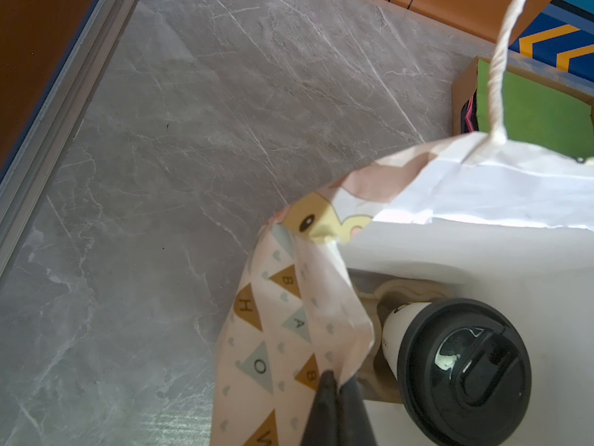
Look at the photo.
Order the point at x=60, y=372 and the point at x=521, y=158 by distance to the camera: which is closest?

the point at x=521, y=158

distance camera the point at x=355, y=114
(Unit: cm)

39.8 cm

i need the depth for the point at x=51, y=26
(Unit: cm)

37.9 cm

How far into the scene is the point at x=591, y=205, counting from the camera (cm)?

9.8 cm

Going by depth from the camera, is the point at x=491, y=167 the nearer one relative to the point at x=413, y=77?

yes

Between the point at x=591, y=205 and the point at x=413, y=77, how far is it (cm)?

39.3 cm

